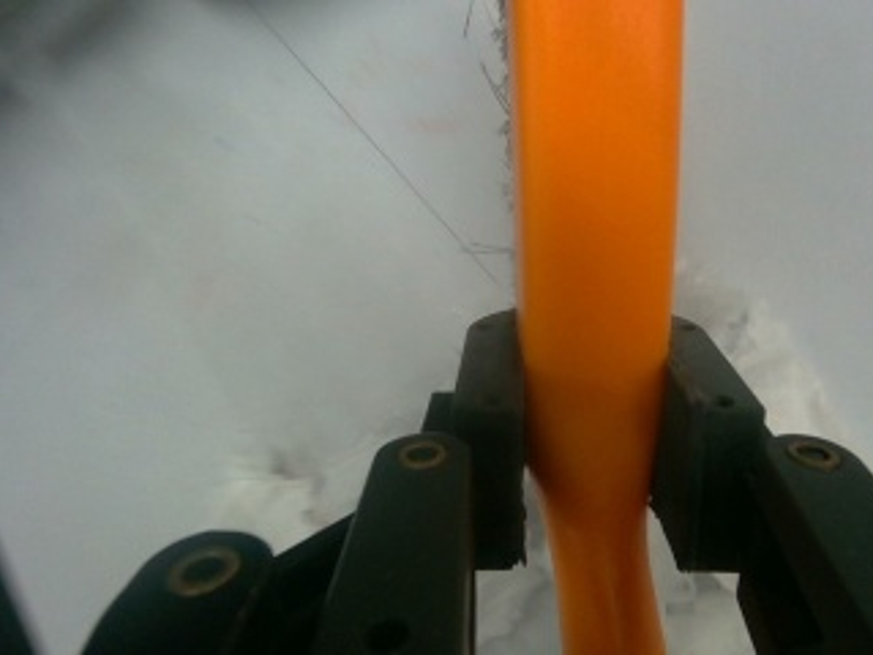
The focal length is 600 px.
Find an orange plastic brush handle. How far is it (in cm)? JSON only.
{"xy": [596, 47], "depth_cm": 7.5}
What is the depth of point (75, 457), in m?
0.212
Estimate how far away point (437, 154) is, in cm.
20.0
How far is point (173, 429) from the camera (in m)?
0.204
